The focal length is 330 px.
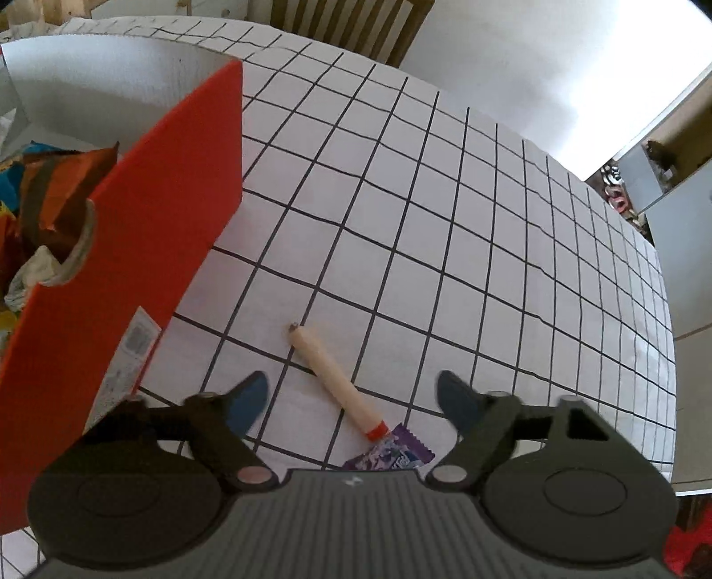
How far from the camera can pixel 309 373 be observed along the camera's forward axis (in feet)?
0.579

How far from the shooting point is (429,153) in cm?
26.2

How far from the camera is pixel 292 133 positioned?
23.1 cm

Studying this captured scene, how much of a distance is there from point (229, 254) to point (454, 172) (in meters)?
0.194

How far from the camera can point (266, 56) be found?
25.8 centimetres

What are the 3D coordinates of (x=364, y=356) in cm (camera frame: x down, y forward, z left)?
(3.4, 18.8, -0.7)

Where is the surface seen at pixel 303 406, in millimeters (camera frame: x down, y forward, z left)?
(58, 170, 26)

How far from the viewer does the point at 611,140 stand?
0.753 m

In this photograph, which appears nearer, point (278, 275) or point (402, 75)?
point (278, 275)

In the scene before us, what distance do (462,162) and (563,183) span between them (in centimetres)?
15.6

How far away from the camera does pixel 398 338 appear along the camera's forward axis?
19.8cm

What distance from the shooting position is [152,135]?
0.084 metres

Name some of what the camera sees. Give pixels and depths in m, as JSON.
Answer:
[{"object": "checked tablecloth", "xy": [490, 245], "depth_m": 0.244}, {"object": "orange box", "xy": [134, 250], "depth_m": 0.103}, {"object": "purple candy packet", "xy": [392, 452], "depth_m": 0.155}]

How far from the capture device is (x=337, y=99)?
258 millimetres

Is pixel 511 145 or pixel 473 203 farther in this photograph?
pixel 511 145

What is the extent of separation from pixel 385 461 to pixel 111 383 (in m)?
0.137

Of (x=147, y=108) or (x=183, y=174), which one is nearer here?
(x=183, y=174)

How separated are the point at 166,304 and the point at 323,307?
0.288 ft
